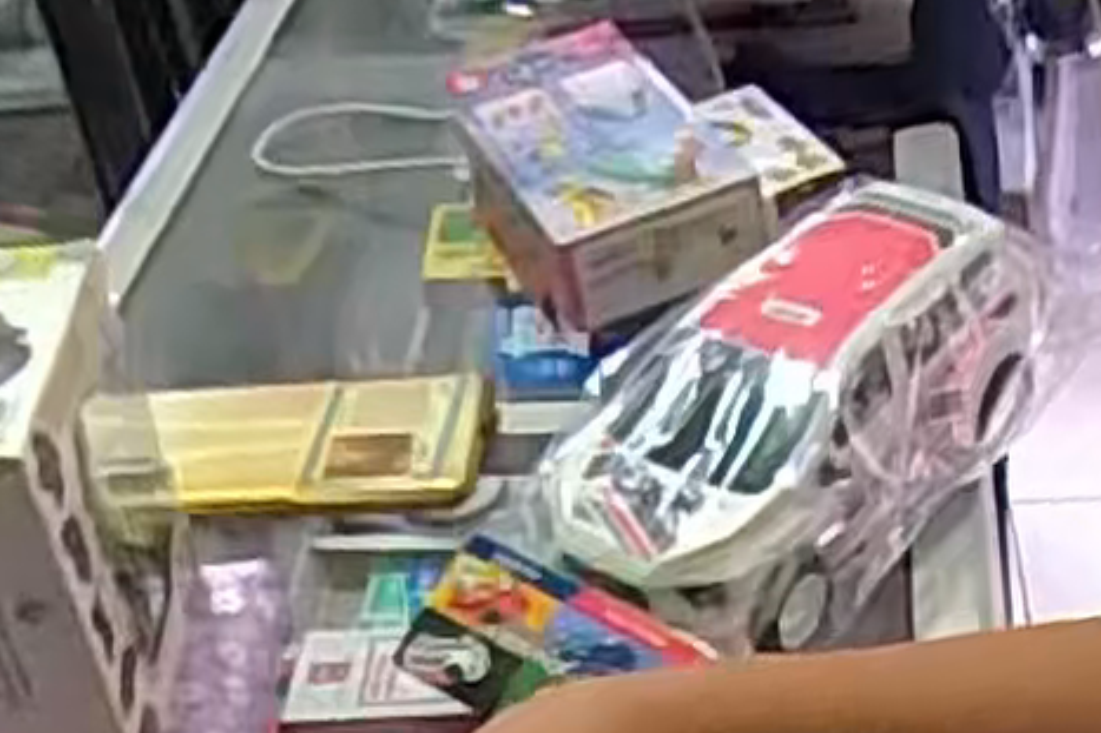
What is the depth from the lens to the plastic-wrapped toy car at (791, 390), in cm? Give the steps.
Edge pixels: (985, 212), (660, 616)
Real size parallel to the image plane ≈ 16.8 cm
Size in pixels = √((985 - 660)² + (616 - 212)²) = 518 px
Focal length ≈ 1770 px
Depth = focal length · real size / size in pixels = 1770 · 16.8 / 518 = 57.4 cm
